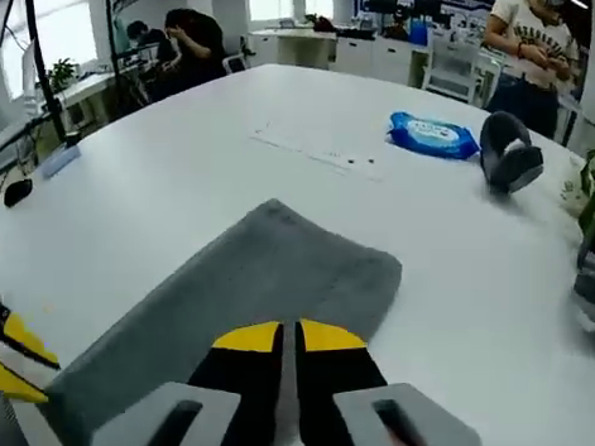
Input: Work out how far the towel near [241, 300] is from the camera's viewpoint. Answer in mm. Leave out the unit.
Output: 224
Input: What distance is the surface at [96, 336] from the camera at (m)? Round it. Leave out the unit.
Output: 0.19
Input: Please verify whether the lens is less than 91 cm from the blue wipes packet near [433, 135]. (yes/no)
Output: Yes
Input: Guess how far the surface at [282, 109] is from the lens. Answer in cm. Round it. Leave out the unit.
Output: 59
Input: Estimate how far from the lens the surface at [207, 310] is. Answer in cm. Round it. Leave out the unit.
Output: 22
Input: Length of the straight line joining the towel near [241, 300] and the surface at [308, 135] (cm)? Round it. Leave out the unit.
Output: 35
